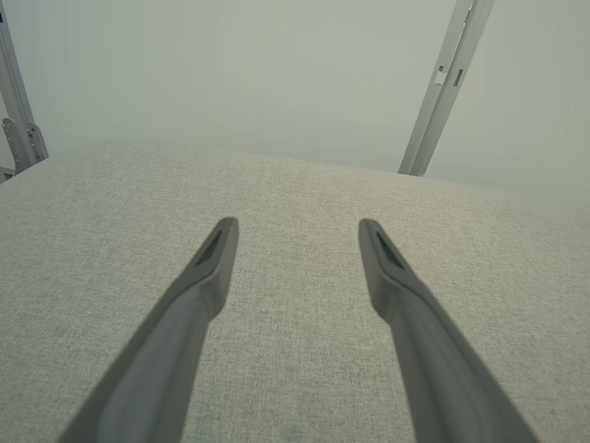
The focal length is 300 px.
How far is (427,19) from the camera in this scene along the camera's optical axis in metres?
0.594

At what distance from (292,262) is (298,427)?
123 millimetres

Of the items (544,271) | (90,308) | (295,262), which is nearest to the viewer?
(90,308)

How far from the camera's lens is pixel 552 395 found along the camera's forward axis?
200 millimetres

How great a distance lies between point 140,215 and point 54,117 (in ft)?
2.309

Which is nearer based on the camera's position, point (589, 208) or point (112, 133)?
point (589, 208)

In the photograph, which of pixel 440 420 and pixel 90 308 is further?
pixel 90 308

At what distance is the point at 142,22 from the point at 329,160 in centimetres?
52.4

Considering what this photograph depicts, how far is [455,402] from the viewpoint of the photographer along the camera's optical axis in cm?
5.5

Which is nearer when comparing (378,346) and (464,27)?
(378,346)

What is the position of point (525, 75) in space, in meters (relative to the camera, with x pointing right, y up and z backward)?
(0.509, 0.323, -0.646)

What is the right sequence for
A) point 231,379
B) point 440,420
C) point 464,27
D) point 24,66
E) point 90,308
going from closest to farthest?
point 440,420 < point 231,379 < point 90,308 < point 464,27 < point 24,66

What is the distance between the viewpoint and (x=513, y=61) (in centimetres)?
63.2

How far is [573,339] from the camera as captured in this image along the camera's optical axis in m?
0.237

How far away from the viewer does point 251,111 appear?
0.713m

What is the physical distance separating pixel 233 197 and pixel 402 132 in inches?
21.60

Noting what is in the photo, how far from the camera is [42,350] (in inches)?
6.97

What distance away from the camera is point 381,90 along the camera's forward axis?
67.4 centimetres

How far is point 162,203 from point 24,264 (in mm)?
125

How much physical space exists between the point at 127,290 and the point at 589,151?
3.363 ft

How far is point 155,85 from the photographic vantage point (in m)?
0.684

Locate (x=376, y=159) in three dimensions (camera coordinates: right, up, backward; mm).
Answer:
(209, 160, -768)

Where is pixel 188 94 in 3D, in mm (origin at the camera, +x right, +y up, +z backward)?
(-254, 304, -695)
